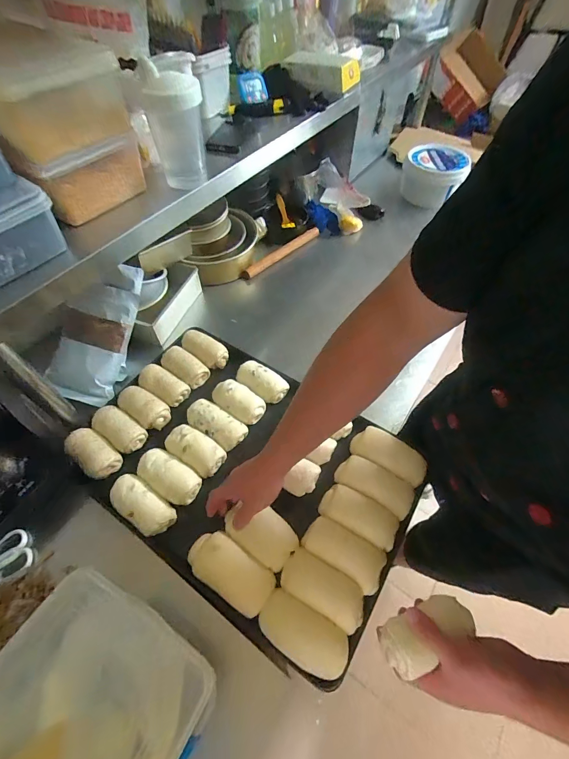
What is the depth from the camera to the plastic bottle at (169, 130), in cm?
54.8
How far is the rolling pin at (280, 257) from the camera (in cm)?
97.5
